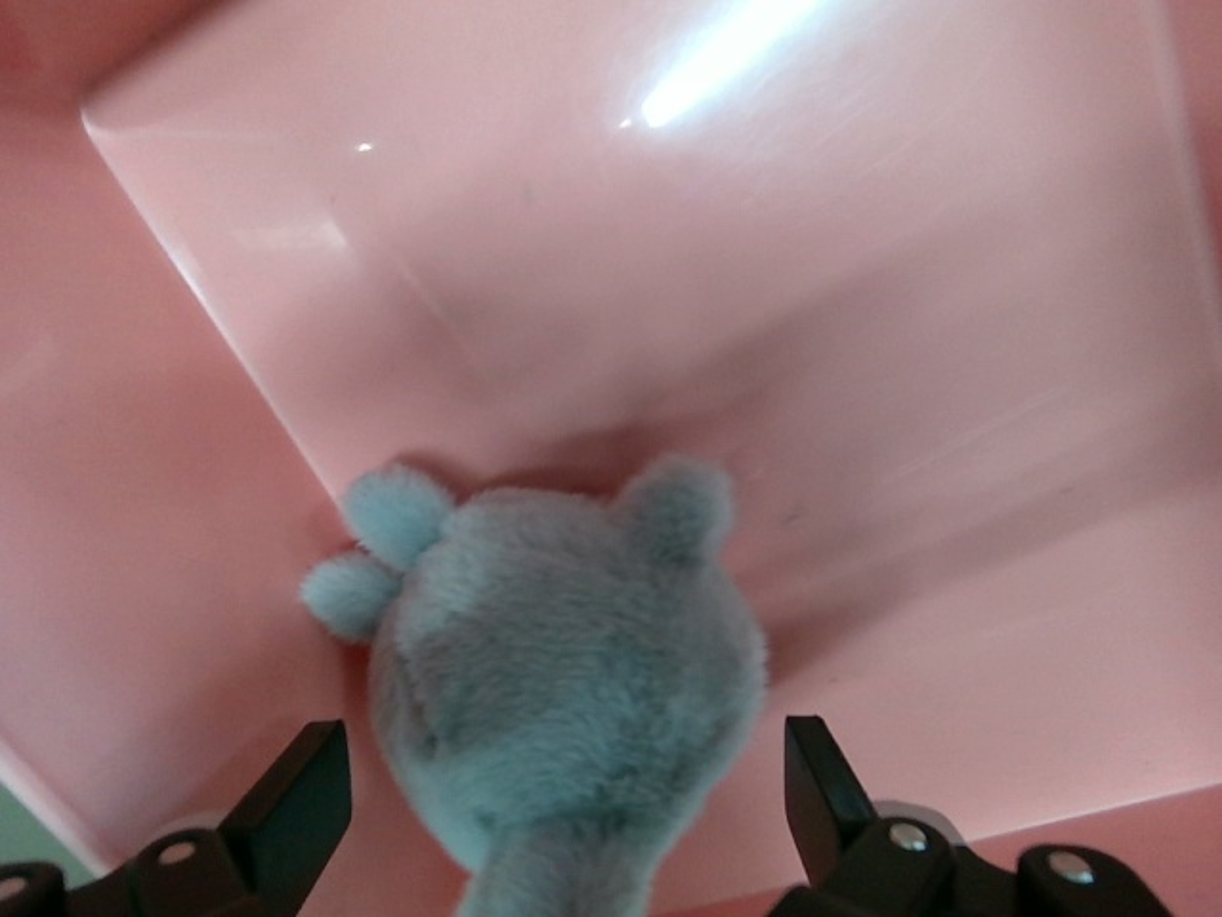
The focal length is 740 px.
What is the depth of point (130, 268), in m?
0.176
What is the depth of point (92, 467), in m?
0.152
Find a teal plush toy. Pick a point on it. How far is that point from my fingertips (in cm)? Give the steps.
Where the fingertips would meet: pixel (566, 730), depth ≈ 16.4 cm
Teal plush toy: pixel (566, 673), depth ≈ 14.3 cm
Forward = object depth − fingertip depth = 14.3 − 16.4 = -2.1 cm
Right of the fingertips ≈ 0.1 cm
Down from the fingertips ≈ -1.9 cm
Distance = √(forward² + right² + down²) = √((-2.1)² + 0.1² + (-1.9)²) = 2.8 cm
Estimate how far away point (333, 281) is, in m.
0.179
